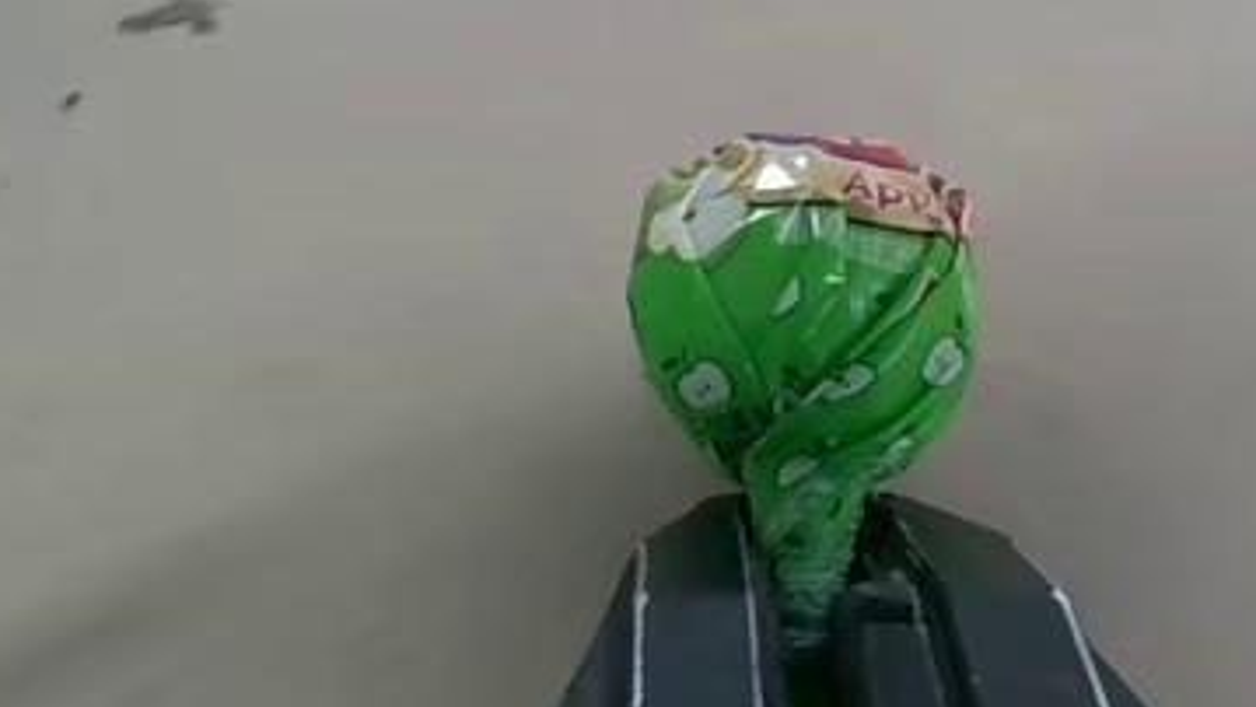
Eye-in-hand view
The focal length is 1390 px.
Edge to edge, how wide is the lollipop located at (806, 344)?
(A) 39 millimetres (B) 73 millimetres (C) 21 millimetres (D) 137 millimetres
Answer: C
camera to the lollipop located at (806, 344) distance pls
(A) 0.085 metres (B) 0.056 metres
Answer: A
